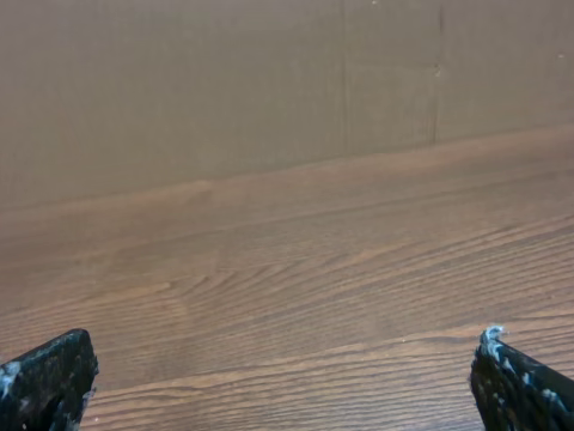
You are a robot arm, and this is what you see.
> i need the depth for the spot at pixel (227, 125)
Use mm.
590 millimetres
> Of the spot at pixel (499, 359) and the spot at pixel (208, 388), which one is farther from the camera?
the spot at pixel (208, 388)
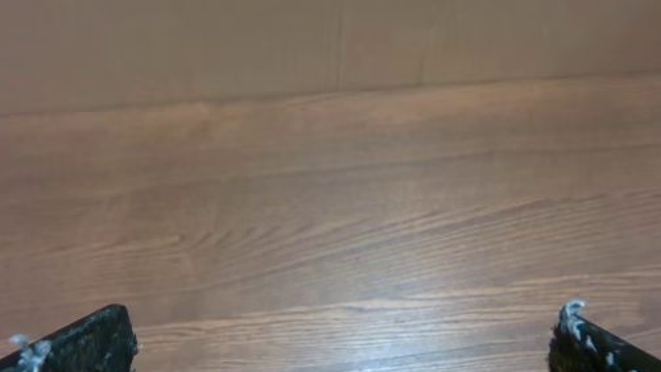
> i need the depth for the spot at pixel (252, 0)
Use mm.
604 millimetres
> Of the spot at pixel (155, 371) and the spot at pixel (508, 83), which one is farther from the camera?
the spot at pixel (508, 83)
